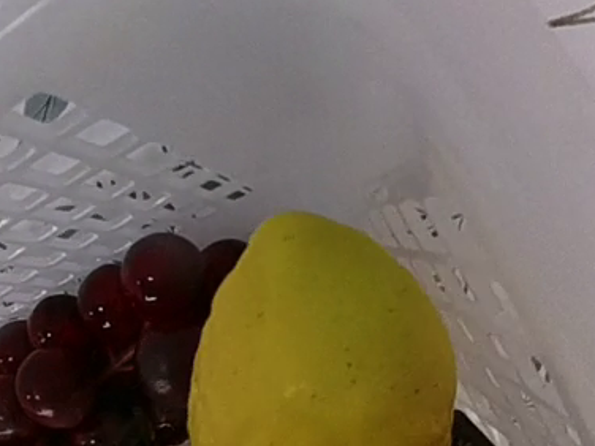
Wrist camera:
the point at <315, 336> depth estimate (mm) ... 76
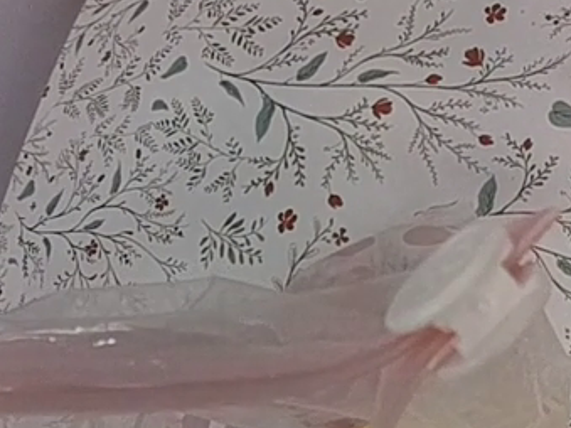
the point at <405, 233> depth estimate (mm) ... 357
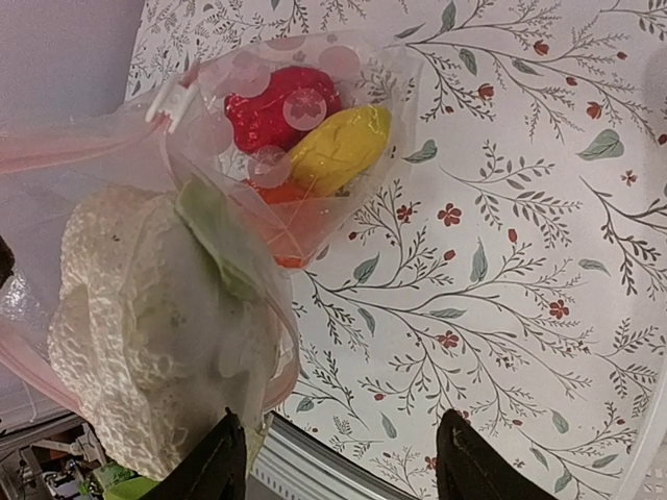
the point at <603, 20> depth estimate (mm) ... 158
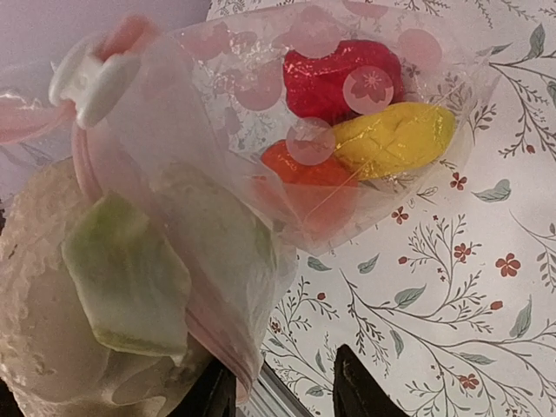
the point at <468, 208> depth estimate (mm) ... 176
